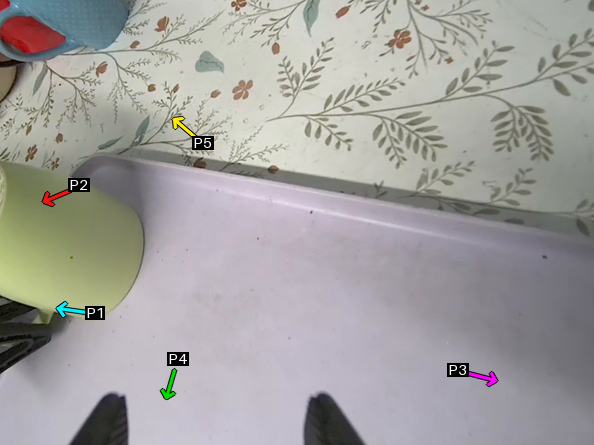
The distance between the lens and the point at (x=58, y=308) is 25.9 cm.
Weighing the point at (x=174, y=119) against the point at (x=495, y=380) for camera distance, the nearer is the point at (x=495, y=380).
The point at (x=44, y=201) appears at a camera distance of 22.6 cm.
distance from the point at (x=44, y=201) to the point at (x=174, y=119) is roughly 12.5 cm
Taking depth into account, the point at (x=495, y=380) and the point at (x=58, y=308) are 23.7 cm apart.
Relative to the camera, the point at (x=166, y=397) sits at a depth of 25.4 cm.
